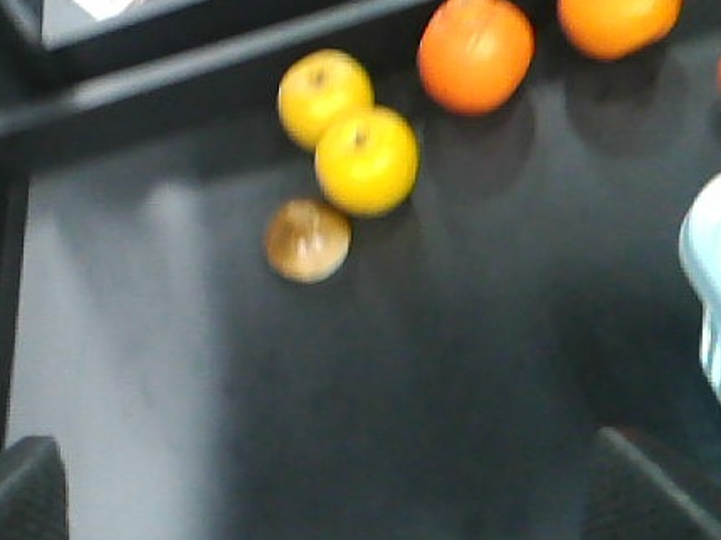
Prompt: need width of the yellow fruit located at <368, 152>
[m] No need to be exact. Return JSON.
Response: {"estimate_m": 0.08}

